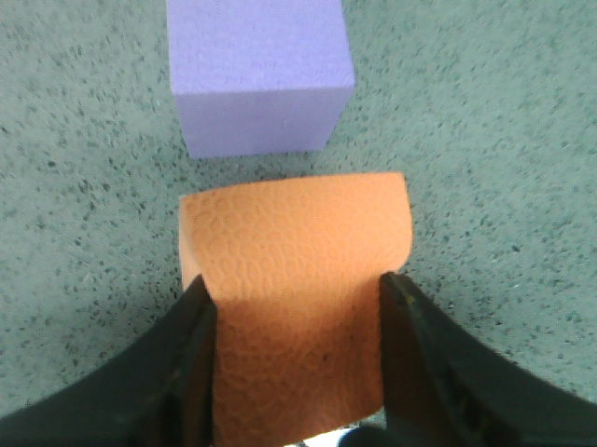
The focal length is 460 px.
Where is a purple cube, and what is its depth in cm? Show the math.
Location: (262, 74)
Opposite edges: (170, 79), (353, 71)
Apparent size = √((353 − 170)² + (79 − 71)²) = 183 px
Physical size ≈ 5.9 cm
Distance from the camera = focal length × physical size / apparent size = 460 × 5.9 / 183 = 14.8 cm
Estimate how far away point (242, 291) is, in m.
0.106
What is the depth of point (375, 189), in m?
0.121
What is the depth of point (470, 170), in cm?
21.7
